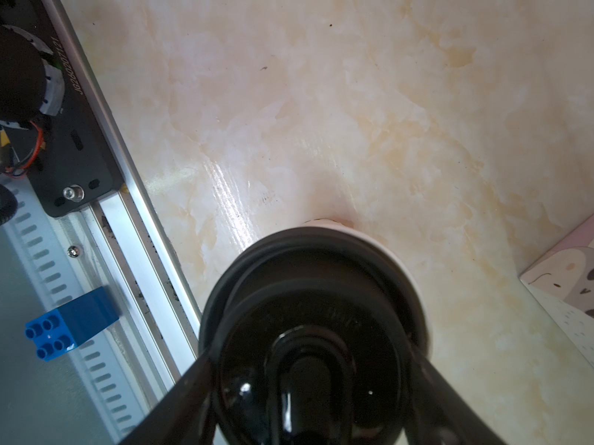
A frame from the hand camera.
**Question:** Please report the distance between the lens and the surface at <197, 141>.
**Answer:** 0.209 m.

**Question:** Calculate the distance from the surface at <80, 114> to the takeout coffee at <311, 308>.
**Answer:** 0.244 m.

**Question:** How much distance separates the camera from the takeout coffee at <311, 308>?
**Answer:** 0.080 m.

